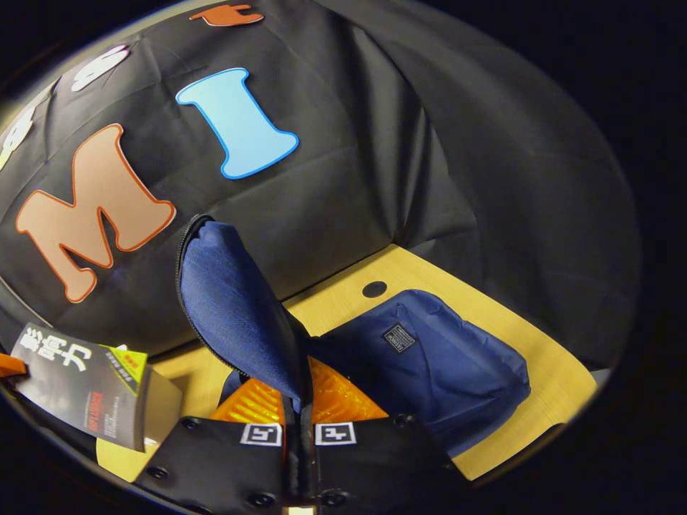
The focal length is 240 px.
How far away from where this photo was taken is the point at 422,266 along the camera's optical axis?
0.51 meters

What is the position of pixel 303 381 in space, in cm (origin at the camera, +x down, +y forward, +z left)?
(6.4, 8.8, 1.6)

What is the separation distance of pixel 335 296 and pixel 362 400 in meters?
0.44

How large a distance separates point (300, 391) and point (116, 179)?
0.45m

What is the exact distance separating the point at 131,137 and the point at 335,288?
1.881ft

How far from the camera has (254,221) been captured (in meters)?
0.39

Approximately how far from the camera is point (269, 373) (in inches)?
3.01

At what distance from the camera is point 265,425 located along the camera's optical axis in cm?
5.6

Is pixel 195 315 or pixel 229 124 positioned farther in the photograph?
pixel 229 124

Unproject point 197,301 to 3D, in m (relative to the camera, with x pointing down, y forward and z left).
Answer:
(0.021, 0.079, 0.060)

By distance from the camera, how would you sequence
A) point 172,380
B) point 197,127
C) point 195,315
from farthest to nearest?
point 172,380 > point 197,127 > point 195,315

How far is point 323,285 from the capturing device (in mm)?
571

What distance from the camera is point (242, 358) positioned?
7.7 cm

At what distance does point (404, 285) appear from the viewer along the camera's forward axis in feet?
1.57

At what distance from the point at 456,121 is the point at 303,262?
0.55 meters

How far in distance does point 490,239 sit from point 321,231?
1.511 feet

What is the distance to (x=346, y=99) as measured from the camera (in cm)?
36.3

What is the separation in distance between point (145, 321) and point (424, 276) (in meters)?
0.66

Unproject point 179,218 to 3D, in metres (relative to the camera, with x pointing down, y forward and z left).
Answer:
(-0.082, 0.319, 0.284)

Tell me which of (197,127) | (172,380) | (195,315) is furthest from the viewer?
(172,380)

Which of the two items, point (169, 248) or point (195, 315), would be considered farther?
point (169, 248)

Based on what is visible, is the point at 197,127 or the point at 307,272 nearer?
the point at 197,127

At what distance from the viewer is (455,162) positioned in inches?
19.54
